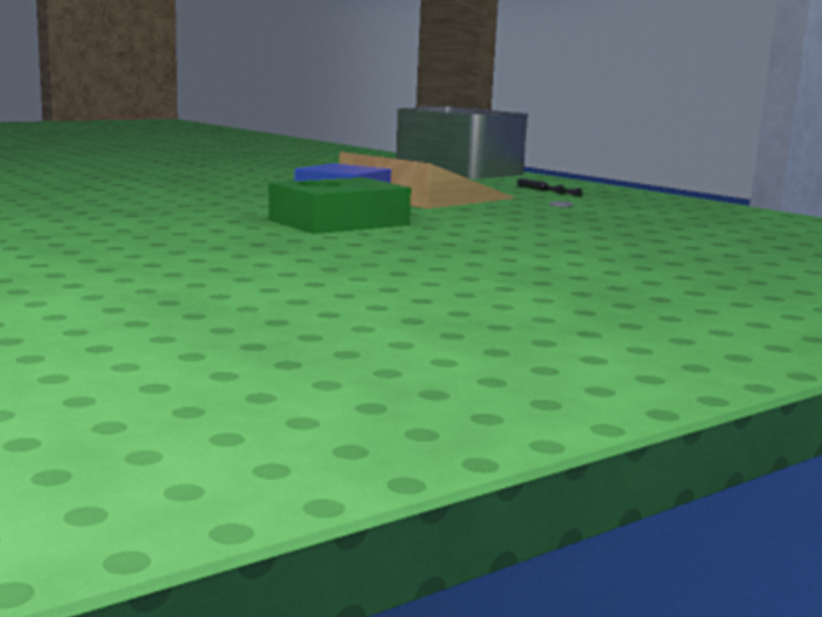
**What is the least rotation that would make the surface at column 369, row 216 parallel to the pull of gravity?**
~0°

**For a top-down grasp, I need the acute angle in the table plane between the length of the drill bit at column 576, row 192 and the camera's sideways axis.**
~54°

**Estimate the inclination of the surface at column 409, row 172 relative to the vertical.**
~0°

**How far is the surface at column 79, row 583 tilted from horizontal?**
~0°

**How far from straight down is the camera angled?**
~76°

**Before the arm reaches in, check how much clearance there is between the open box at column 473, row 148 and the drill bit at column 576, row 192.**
~2.5 inches

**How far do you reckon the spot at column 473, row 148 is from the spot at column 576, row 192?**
~5.8 inches

